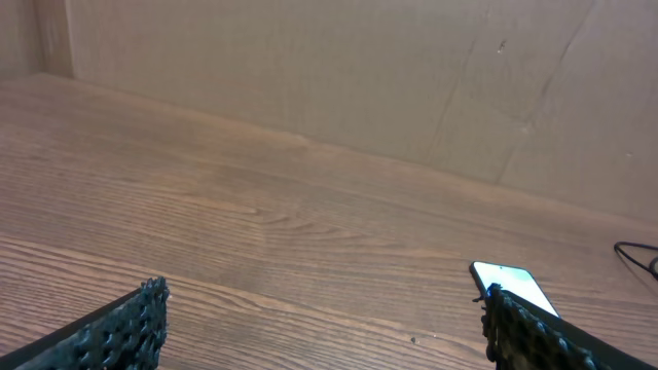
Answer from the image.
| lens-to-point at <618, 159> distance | 23.5 in. |
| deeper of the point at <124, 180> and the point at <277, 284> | The point at <124, 180>. |
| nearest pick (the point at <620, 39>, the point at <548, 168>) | The point at <620, 39>. |
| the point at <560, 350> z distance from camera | 2.7 in. |
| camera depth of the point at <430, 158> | 24.5 in. |
